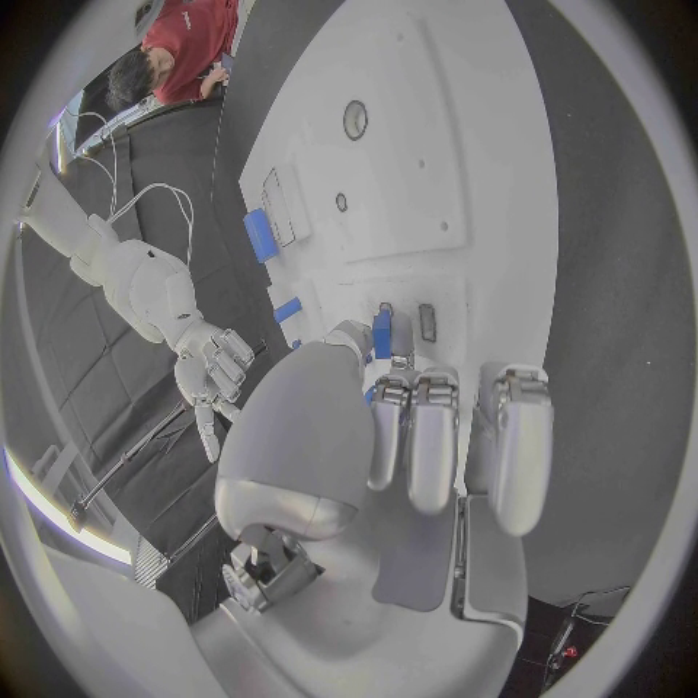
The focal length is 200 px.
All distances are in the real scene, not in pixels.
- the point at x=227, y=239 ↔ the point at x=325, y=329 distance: 48.6 cm
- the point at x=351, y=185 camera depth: 12.0 cm
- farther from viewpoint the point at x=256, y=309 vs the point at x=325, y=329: the point at x=256, y=309
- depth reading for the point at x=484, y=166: 6.5 cm
